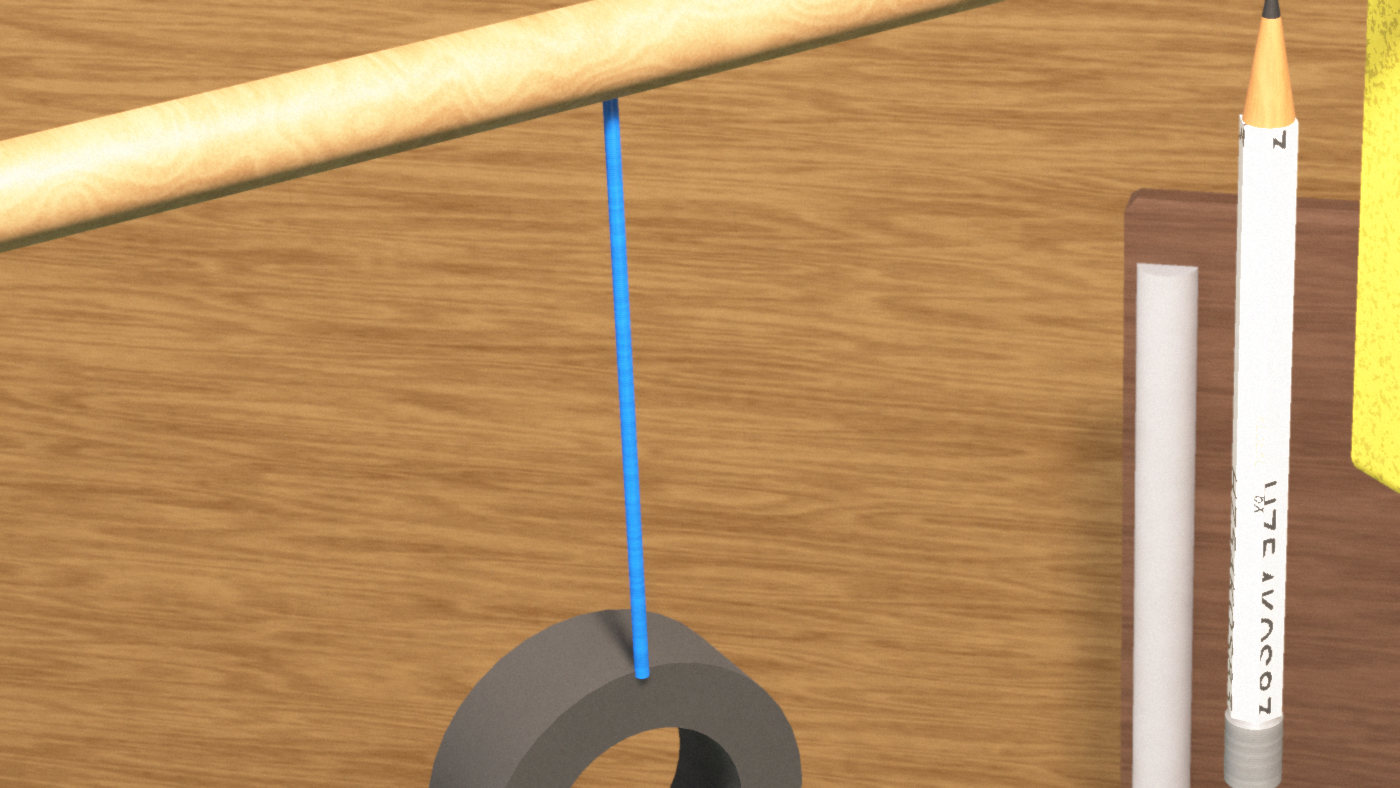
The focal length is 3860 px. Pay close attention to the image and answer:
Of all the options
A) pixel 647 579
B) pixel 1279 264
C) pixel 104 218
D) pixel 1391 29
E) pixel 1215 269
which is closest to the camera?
pixel 104 218

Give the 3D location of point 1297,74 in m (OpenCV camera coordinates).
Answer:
(0.368, -0.197, 2.376)

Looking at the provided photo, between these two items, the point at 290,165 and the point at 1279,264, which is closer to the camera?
the point at 290,165

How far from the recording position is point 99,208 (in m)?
0.47

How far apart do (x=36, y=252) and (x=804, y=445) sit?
0.55m

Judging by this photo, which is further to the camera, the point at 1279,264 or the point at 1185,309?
the point at 1185,309

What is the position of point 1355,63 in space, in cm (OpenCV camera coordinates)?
(40.2, -20.3, 236.4)

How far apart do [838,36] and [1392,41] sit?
13.3 cm

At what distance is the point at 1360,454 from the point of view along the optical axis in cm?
65.3

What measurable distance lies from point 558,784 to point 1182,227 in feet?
4.01

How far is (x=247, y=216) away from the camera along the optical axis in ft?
8.55

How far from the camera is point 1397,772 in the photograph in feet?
6.03

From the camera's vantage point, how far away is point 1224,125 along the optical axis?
240.3 centimetres

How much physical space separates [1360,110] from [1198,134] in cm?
10.2

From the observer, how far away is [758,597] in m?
2.64

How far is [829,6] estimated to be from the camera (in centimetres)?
51.7

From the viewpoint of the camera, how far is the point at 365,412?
8.699 ft
